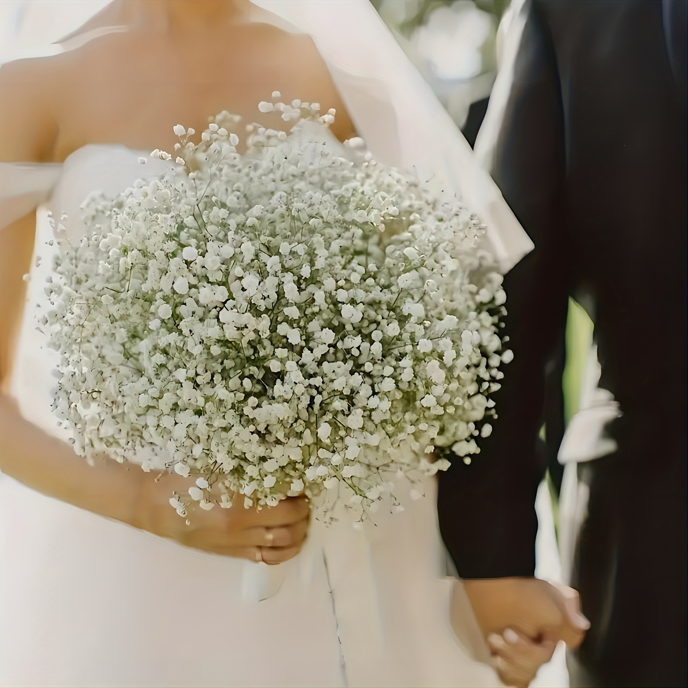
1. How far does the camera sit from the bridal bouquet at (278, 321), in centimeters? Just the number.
66.8
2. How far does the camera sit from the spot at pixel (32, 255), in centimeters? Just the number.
75.2
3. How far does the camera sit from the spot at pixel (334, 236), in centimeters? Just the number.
68.0
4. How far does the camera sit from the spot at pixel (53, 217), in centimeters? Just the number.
74.8
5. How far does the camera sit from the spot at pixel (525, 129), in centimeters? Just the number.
76.4
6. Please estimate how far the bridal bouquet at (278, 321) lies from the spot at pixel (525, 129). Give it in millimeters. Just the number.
268
